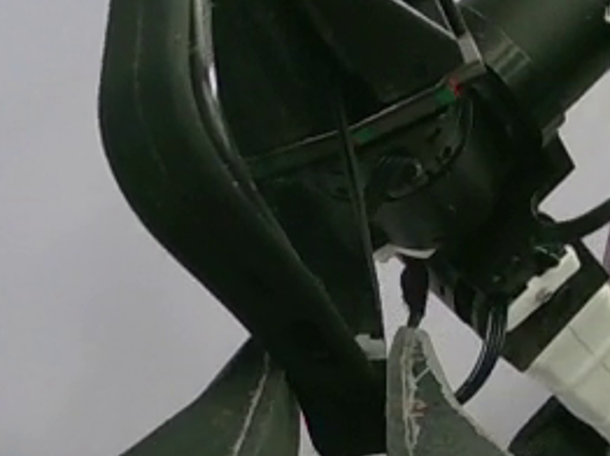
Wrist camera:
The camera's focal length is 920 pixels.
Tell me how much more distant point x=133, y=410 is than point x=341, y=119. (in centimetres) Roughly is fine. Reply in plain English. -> The additional distance from the camera to point x=133, y=410, beyond point x=341, y=119, is 59 cm.
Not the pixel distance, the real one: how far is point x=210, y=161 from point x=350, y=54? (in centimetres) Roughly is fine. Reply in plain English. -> Point x=210, y=161 and point x=350, y=54 sit about 11 cm from each other.
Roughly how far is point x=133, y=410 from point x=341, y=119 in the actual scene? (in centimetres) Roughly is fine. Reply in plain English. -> The Euclidean distance from point x=133, y=410 to point x=341, y=119 measures 64 cm.
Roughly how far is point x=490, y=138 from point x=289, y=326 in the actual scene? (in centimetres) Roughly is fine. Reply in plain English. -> Measured in 3D, the distance from point x=490, y=138 to point x=289, y=326 is 23 cm.
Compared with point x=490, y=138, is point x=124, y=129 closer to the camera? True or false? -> true
